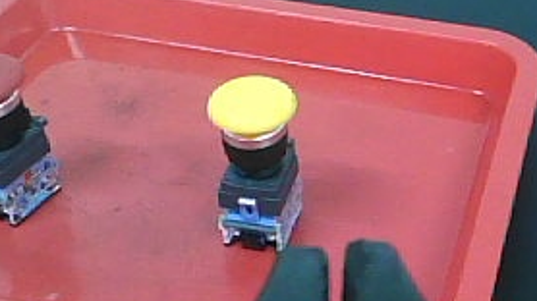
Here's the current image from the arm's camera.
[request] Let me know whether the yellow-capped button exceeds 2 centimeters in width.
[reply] yes
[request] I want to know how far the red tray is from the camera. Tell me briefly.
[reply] Depth: 52.3 centimeters.
